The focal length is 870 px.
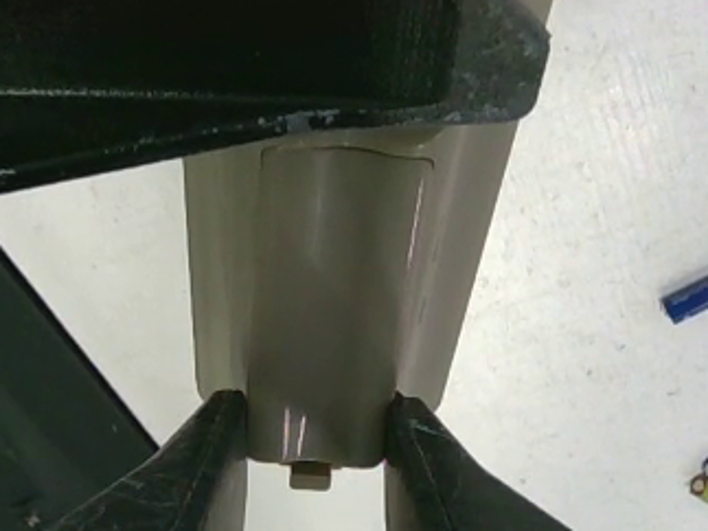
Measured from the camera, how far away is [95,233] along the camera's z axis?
1.063 feet

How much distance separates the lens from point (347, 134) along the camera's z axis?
125 mm

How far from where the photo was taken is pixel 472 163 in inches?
5.17

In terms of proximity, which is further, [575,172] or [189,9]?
[575,172]

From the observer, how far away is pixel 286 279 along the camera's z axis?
13.1 centimetres

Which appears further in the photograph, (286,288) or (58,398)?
(58,398)

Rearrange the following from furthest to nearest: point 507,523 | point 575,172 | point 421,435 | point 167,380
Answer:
1. point 167,380
2. point 575,172
3. point 421,435
4. point 507,523

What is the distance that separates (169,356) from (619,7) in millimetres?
218

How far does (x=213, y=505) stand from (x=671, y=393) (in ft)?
1.034

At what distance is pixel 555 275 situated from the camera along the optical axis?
33.7 centimetres

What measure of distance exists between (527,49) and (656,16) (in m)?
0.199

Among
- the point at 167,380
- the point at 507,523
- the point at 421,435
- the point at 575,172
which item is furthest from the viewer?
the point at 167,380

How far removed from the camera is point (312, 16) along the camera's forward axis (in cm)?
9.5

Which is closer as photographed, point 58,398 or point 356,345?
point 356,345

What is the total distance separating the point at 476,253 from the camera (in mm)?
139

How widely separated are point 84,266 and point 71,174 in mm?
247

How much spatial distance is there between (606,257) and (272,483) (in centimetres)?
18.9

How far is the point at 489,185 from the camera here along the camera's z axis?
134 mm

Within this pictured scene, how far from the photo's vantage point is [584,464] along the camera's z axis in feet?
1.316

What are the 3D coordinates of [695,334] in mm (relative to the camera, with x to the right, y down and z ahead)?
(140, 28, 355)

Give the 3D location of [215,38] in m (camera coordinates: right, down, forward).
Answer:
(-0.015, -0.025, 0.096)

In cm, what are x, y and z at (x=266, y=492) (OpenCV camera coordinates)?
(-4.3, 11.0, 41.4)

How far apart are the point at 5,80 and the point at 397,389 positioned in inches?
3.05
